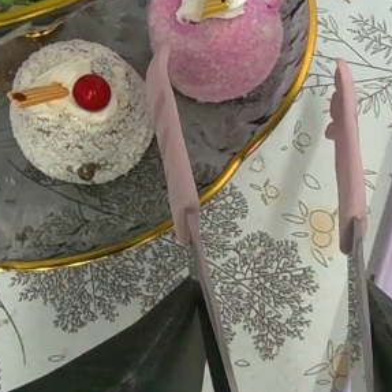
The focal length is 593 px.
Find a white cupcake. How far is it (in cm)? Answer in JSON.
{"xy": [71, 126], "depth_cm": 21.3}
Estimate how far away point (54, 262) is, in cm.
22.6
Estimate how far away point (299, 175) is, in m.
0.256
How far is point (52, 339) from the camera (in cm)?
22.4
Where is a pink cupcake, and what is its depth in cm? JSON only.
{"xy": [214, 12], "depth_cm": 21.7}
